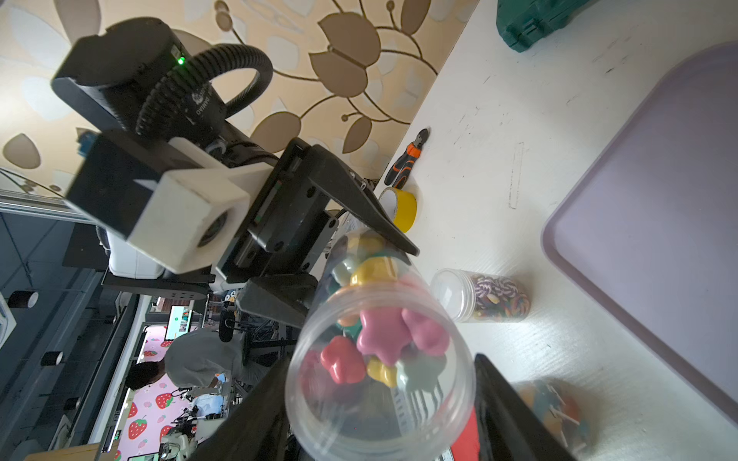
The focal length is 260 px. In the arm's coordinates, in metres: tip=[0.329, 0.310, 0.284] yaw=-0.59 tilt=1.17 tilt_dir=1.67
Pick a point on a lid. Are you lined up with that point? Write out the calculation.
Lid: pixel (452, 289)
Spot straight below the gripper: (376, 372)
Gap right in the picture ~ -0.099 m (measured parallel to the ground, though from here the point appears right of the landing spot)
Gap up in the picture ~ 0.047 m
Picture right, in the arm's axes = (cos(yaw), sin(yaw)) = (cos(-0.59), sin(-0.59)) = (0.831, -0.556)
Picture up, in the arm's axes = (-sin(yaw), cos(yaw)) = (0.556, 0.831)
Move = gap right * picture right + gap up * picture up = -0.099 * (0.831, -0.556) + 0.047 * (0.556, 0.831) = (-0.056, 0.094) m
Goal = tip + move = (0.329, 0.310) + (-0.056, 0.094) = (0.273, 0.404) m
Length of the move = sqrt((-0.056)**2 + 0.094**2) = 0.109 m
Lined up (within 0.02 m)? 0.109 >= 0.02, so no
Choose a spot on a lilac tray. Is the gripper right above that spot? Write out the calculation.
Lilac tray: pixel (639, 237)
Spot straight below the gripper: (376, 372)
Gap right in the picture ~ 0.032 m
Gap up in the picture ~ 0.087 m
Picture right, in the arm's axes = (cos(yaw), sin(yaw)) = (cos(-0.59), sin(-0.59)) = (0.831, -0.556)
Picture up, in the arm's axes = (-sin(yaw), cos(yaw)) = (0.556, 0.831)
Move = gap right * picture right + gap up * picture up = 0.032 * (0.831, -0.556) + 0.087 * (0.556, 0.831) = (0.075, 0.055) m
Goal = tip + move = (0.329, 0.310) + (0.075, 0.055) = (0.404, 0.365) m
Length of the move = sqrt(0.075**2 + 0.055**2) = 0.093 m
Lined up (within 0.02 m)? 0.093 >= 0.02, so no
